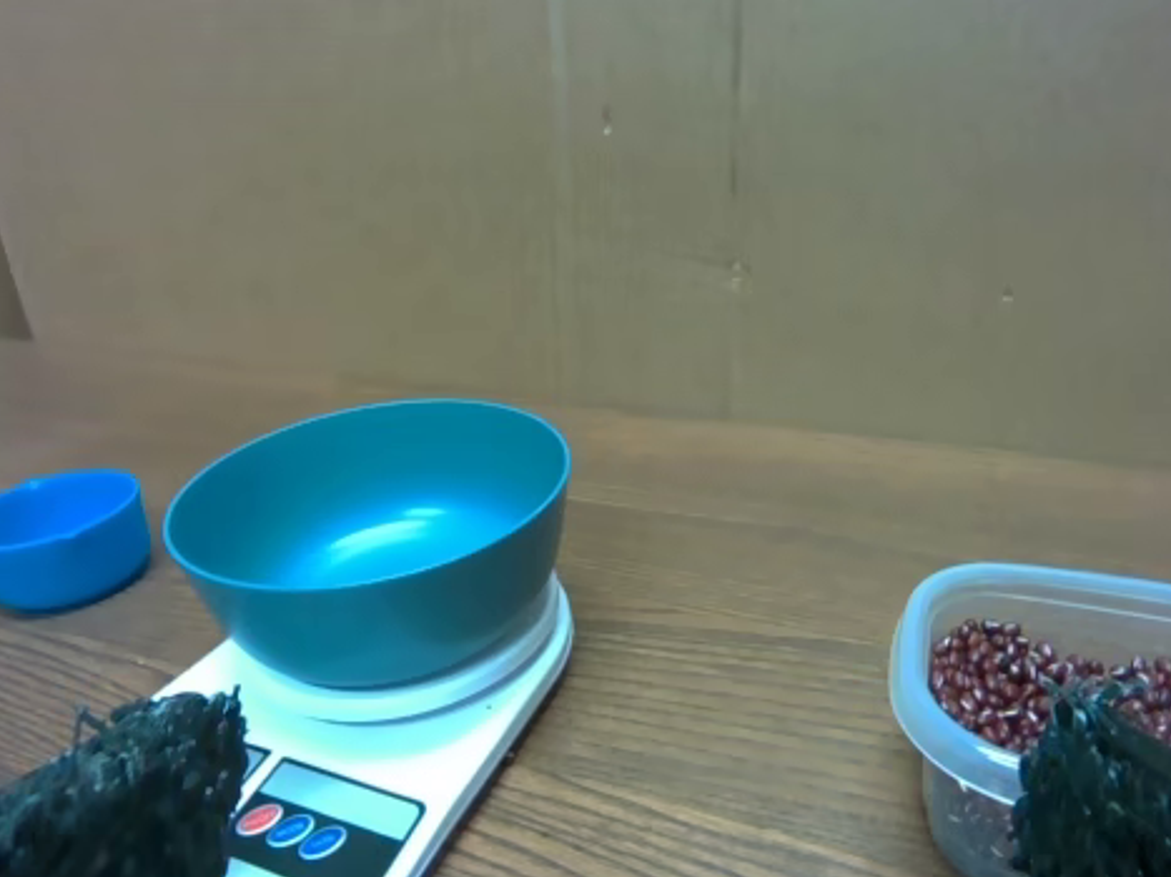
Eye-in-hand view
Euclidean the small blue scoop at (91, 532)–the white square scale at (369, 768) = 24 centimetres
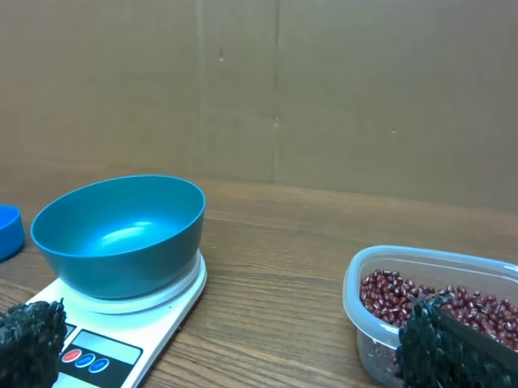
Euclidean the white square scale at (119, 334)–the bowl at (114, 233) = 14 centimetres
